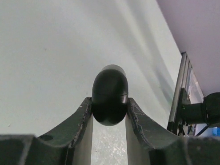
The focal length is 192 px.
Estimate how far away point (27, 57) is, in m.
0.23
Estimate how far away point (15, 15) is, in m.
0.23
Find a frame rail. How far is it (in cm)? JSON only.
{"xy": [180, 79], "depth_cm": 67.3}
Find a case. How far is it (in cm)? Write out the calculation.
Pixel: (110, 88)
Endpoints: (91, 93), (128, 96)
Apparent size = √((128 − 91)² + (96 − 93)²) = 37 px
Real size ≈ 2.4 cm
Distance from the camera = focal length × real size ÷ apparent size = 192 × 2.4 ÷ 37 = 12.5 cm
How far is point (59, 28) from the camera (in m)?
0.28
